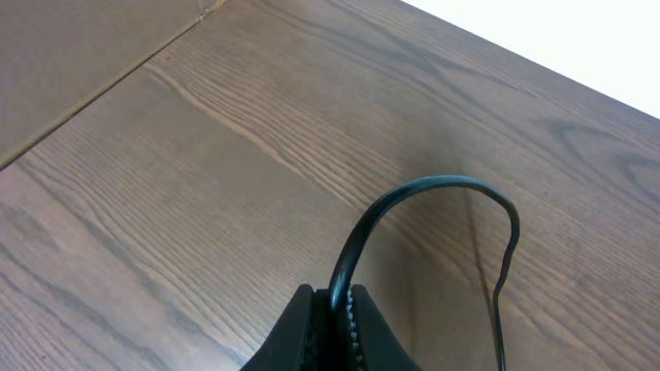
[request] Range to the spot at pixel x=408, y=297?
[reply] 34.1 cm
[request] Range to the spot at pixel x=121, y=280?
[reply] 34.2 cm
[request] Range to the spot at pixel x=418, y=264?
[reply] 35.7 cm
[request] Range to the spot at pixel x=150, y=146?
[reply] 41.4 cm
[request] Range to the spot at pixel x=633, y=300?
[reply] 34.4 cm
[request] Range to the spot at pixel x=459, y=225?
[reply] 37.8 cm
